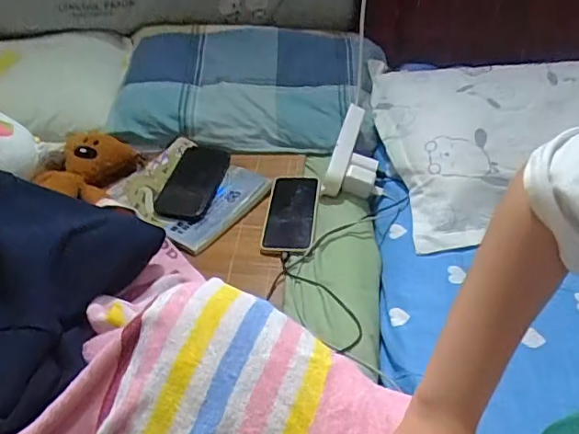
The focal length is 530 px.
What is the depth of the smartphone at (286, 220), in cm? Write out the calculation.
Edges: (294, 177), (285, 252)
Physical span across the view: about 11.9 cm
Apparent span = sqrt((294 - 285)^2 + (252 - 177)^2) = 76 px
Distance = focal length * physical span / apparent span = 530 * 11.9 / 76 = 83.0 cm
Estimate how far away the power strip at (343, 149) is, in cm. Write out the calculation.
Edges: (358, 106), (328, 196)
Physical span across the view: about 15.9 cm
Apparent span = sqrt((358 - 328)^2 + (196 - 106)^2) = 95 px
Distance = focal length * physical span / apparent span = 530 * 15.9 / 95 = 88.7 cm
